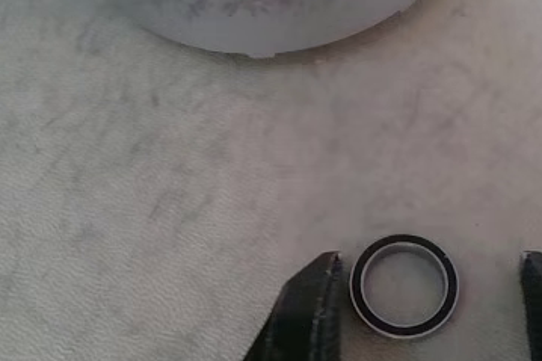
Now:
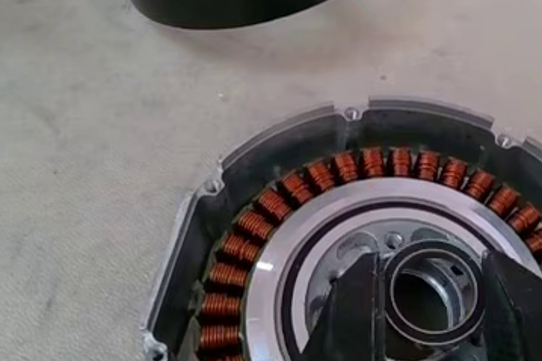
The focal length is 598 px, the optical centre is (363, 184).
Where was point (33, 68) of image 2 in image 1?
out of view
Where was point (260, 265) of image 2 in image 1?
out of view
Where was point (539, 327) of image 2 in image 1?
on the gripper
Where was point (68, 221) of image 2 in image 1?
out of view
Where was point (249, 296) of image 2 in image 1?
out of view
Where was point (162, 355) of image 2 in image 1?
out of view
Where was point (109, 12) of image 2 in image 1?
out of view
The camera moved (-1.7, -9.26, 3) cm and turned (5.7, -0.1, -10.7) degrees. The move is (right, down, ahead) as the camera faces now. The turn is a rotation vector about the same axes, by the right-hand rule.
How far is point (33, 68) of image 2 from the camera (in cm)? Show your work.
In image 1: out of view, so can't triangulate
Depth ≈ 17.7 cm
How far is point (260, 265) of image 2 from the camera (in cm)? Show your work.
In image 1: out of view, so can't triangulate
Depth ≈ 11.7 cm
